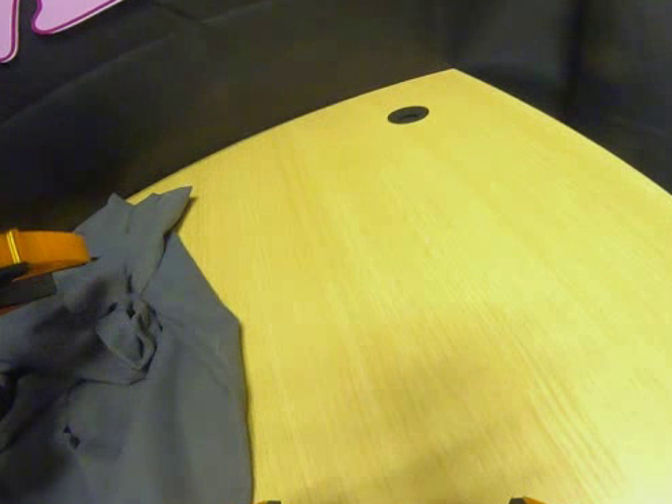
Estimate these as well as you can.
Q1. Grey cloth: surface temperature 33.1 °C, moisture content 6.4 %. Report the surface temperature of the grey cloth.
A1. The grey cloth's surface temperature is 33.1 °C.

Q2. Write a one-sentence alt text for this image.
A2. A crumpled dark grey cloth lies at the left side of a light wood-grain tabletop with a round black hole near its far corner.

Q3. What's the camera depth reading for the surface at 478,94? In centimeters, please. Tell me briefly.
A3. Estimated at 55.2 centimetres.

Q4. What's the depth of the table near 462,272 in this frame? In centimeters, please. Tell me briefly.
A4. Somewhere near 31.0 centimetres.

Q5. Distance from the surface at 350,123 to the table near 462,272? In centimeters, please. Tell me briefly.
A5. Best guess: 35.8 centimetres.

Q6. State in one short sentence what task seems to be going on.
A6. An orange gripper-like part is over the grey cloth, so the task may be to grasp or move the cloth, though this isn't certain.

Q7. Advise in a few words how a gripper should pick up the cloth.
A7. Pinch a raised fold and lift gently.

